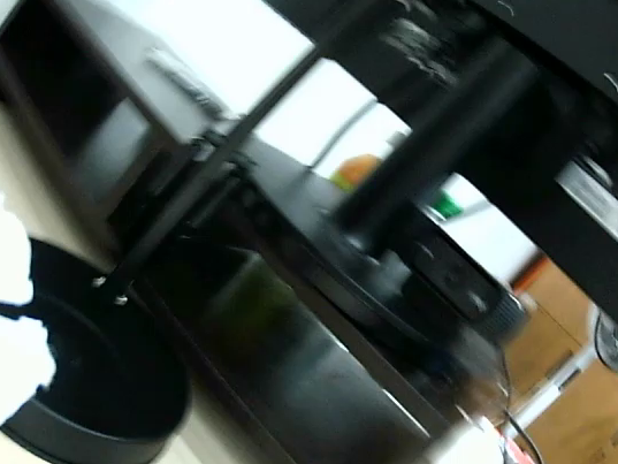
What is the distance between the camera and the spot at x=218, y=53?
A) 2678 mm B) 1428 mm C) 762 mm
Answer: C
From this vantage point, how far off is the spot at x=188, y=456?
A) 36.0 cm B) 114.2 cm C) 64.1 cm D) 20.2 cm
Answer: A
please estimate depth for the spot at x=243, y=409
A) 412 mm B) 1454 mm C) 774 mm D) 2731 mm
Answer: A
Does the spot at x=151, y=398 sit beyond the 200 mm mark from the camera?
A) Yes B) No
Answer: A
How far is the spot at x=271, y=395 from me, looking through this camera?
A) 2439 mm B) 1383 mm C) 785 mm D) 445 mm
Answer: D
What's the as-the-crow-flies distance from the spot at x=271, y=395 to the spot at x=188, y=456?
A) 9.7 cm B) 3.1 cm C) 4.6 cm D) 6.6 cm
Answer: A
